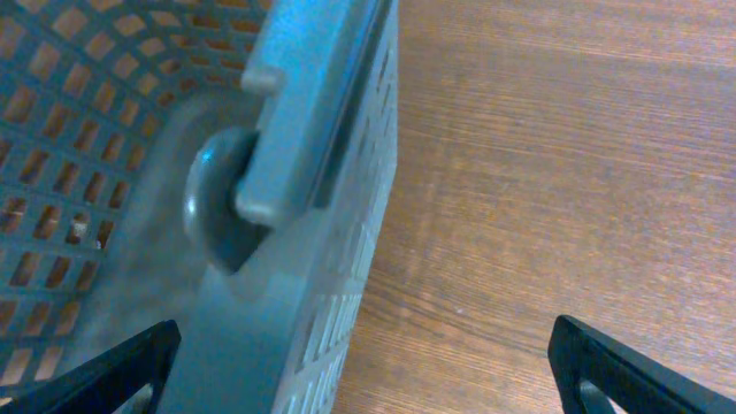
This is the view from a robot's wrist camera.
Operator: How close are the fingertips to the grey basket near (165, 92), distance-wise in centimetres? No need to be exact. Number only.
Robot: 35
